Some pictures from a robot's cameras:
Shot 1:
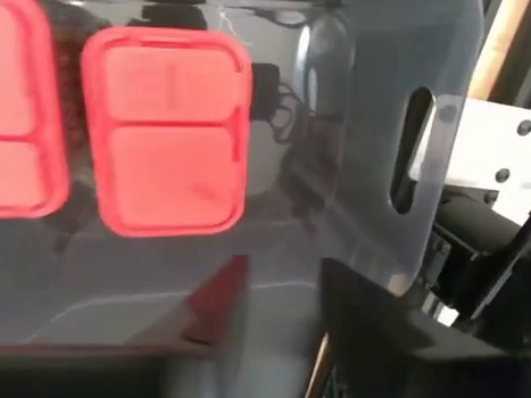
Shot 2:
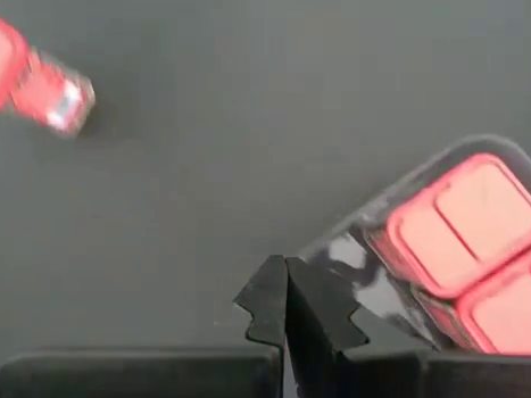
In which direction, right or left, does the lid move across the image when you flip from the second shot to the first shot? left
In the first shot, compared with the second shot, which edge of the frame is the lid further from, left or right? right
